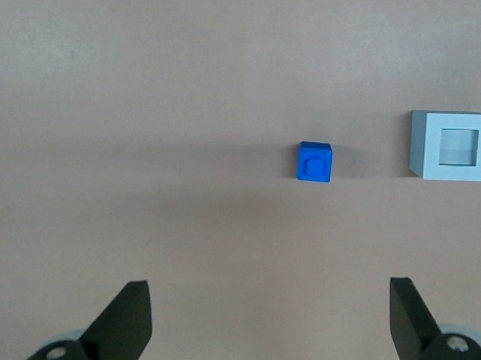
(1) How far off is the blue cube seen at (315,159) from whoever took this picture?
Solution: 55 cm
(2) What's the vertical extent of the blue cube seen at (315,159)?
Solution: 8 cm
